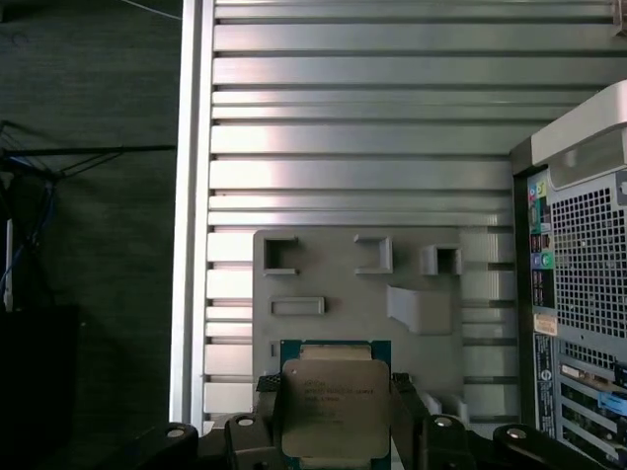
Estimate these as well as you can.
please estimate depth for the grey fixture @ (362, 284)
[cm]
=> Relative to the camera, the grey fixture @ (362, 284) sits at a depth of 41.1 cm.
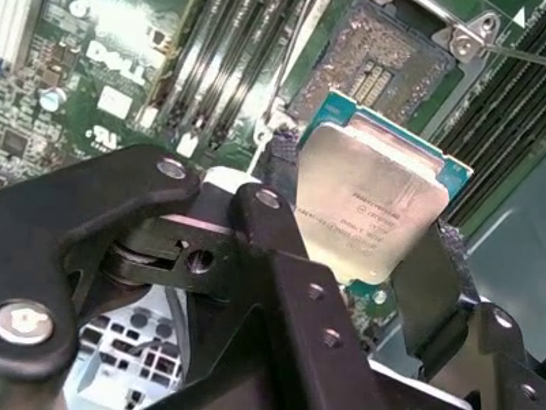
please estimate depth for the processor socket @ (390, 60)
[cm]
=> Relative to the camera, the processor socket @ (390, 60) sits at a depth of 23.3 cm.
